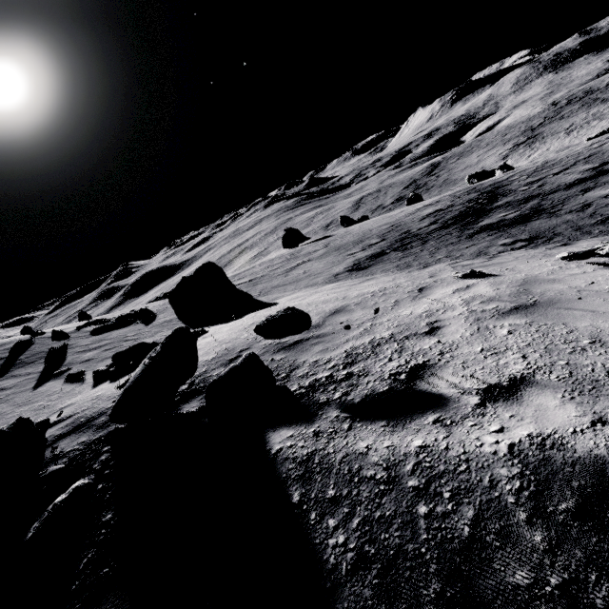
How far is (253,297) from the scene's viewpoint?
1508 cm

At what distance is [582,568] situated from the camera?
5.89ft

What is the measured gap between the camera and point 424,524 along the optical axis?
2.26m

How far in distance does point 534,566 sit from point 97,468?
5123 mm

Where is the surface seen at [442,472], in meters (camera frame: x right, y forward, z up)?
(1.13, 2.48, -1.37)

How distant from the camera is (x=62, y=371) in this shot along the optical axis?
10.3 m

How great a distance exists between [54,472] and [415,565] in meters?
5.16

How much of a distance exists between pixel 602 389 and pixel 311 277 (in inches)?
514

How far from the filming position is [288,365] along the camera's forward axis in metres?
5.63

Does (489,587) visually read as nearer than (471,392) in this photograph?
Yes

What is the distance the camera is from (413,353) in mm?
4516

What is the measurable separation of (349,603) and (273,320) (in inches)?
155

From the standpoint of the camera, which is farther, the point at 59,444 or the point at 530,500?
the point at 59,444

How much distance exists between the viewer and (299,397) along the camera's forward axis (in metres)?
4.33

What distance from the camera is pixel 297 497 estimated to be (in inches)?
111

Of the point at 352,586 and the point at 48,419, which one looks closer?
the point at 352,586

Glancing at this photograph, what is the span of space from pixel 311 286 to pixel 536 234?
8.88m

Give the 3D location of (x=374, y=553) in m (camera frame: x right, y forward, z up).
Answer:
(0.52, 2.25, -1.84)

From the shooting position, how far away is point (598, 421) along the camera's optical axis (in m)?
2.41

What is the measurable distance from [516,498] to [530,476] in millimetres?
200

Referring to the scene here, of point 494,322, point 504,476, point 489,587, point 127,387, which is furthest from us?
point 127,387

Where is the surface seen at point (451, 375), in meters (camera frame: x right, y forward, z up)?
(1.76, 3.65, -0.85)

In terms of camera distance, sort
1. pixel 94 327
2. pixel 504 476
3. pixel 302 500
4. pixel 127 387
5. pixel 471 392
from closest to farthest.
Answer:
pixel 504 476, pixel 302 500, pixel 471 392, pixel 127 387, pixel 94 327
